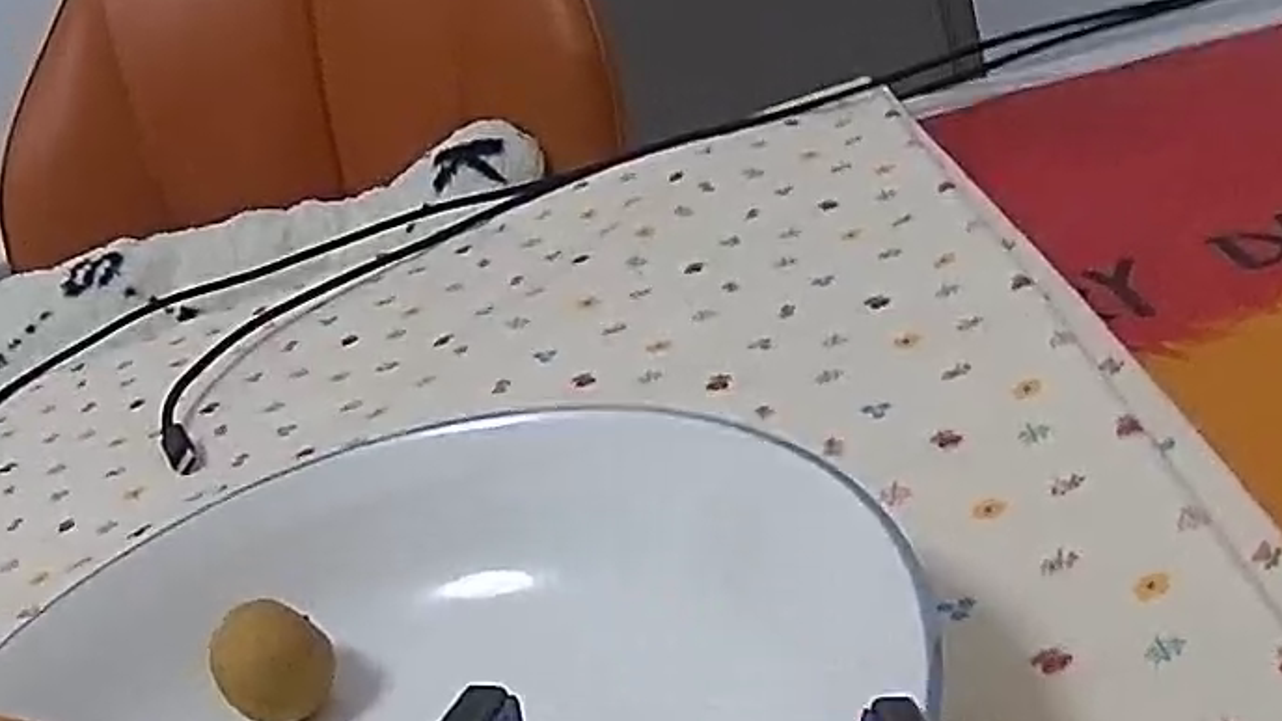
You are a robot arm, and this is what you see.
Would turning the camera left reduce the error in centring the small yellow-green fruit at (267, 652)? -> yes
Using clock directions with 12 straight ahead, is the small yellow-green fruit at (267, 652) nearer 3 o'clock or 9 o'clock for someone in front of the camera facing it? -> 3 o'clock
